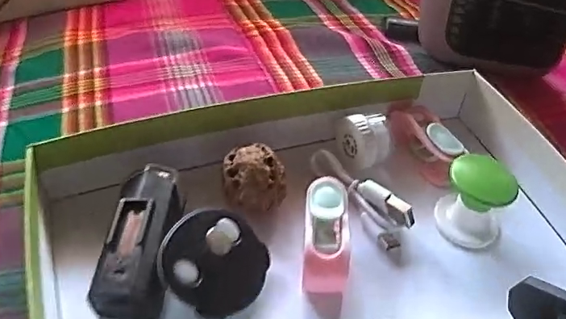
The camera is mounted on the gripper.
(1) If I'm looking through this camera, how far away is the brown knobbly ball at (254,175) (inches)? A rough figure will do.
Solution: That's 8 in.
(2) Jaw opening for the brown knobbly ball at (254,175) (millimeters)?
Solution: 28 mm wide.
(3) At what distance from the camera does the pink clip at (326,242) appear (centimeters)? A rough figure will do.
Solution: It's 20 cm away.
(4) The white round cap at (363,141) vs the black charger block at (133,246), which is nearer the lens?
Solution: Pretty sure it's the black charger block.
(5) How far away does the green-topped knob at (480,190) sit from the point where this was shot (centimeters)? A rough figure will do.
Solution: It's about 21 cm away.
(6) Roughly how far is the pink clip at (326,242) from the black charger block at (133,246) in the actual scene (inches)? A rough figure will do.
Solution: ~3 in
